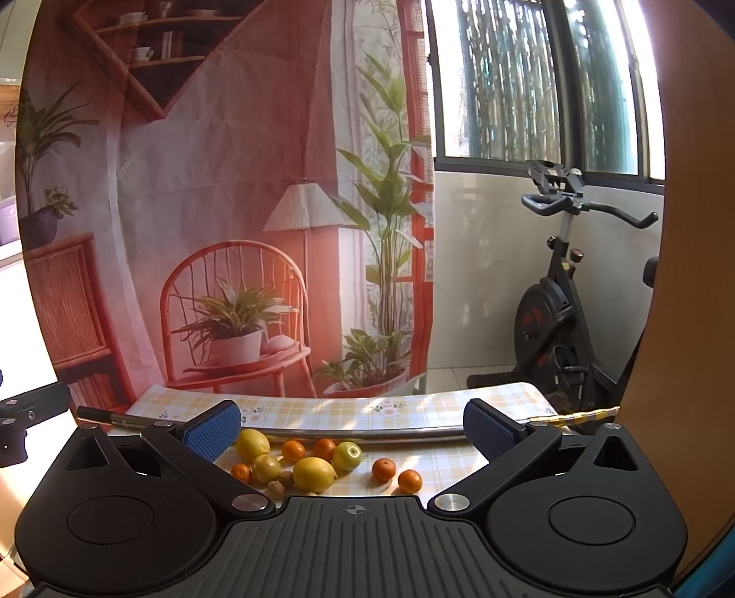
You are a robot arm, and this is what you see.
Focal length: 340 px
Seen from the camera, of the exercise bike at <555, 356> and the big lemon at <315, 474> the further one is the exercise bike.
The direct distance between the exercise bike at <555, 356> and the green apple at <348, 455> works out to 70.2 cm.
To grasp the green apple at <348, 455>, the gripper must open about 4.5 cm.
